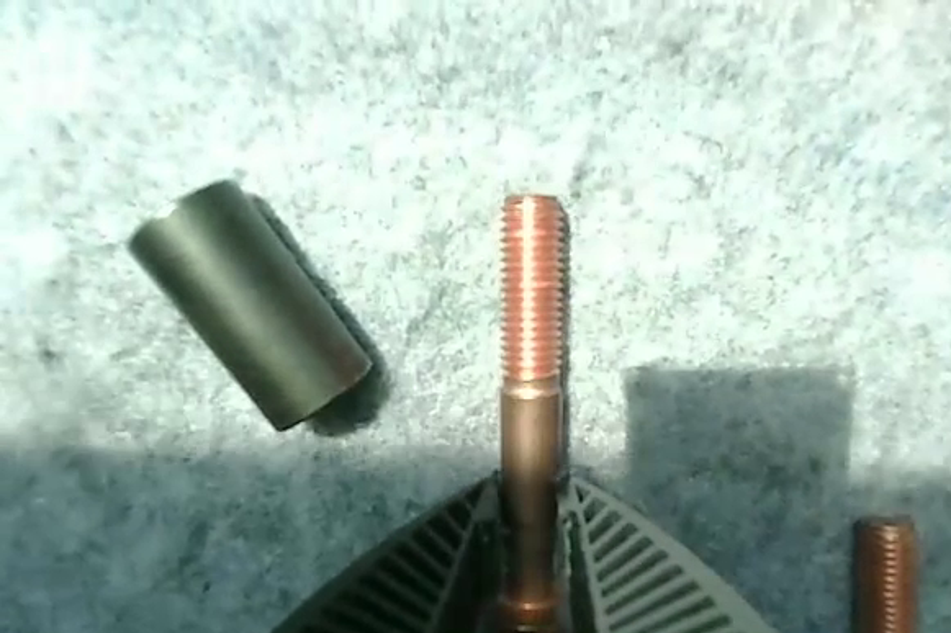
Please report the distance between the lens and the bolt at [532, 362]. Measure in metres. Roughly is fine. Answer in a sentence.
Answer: Along the camera's viewing axis, the bolt at [532, 362] is 0.12 metres out.
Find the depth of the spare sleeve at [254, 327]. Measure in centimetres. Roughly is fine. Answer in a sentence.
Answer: The spare sleeve at [254, 327] is at a depth of 11 centimetres.
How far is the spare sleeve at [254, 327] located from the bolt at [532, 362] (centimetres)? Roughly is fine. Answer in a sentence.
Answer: The estimated distance from the bolt at [532, 362] to the spare sleeve at [254, 327] is 4 centimetres.
